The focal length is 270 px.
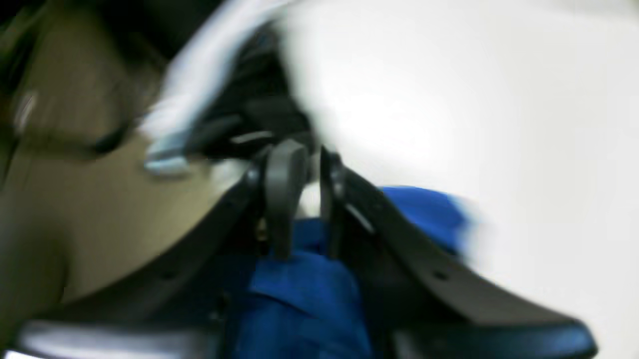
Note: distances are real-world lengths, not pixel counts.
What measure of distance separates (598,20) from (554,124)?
0.11 m

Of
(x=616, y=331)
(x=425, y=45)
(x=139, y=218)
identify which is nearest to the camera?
(x=616, y=331)

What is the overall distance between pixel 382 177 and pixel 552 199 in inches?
5.01

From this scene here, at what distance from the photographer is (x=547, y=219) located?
202 millimetres

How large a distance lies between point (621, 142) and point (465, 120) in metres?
0.11

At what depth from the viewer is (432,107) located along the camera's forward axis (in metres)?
0.23

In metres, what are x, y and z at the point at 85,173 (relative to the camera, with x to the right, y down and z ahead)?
(-0.933, -0.024, 1.080)

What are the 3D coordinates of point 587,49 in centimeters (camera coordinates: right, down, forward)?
(22.4, -10.9, 22.5)

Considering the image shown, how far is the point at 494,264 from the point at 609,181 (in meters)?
0.11

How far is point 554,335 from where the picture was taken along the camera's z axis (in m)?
0.04

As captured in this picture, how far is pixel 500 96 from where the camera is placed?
0.23 meters

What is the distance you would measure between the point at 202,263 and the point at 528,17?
1.050ft

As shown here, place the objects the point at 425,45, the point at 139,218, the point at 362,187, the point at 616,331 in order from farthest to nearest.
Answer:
the point at 139,218 → the point at 425,45 → the point at 616,331 → the point at 362,187

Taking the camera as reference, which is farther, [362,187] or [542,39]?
[542,39]

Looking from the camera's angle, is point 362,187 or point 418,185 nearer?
point 362,187

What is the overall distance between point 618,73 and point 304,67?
26.2cm

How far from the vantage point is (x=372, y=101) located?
24.4 centimetres

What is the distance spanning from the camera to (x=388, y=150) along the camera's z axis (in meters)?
0.23

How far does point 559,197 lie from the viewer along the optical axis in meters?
0.20

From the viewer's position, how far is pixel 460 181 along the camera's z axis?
218 mm

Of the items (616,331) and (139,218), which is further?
(139,218)

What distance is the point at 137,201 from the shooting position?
99.3 centimetres

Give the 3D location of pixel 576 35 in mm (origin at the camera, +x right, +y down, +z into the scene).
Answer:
(218, -123, 229)
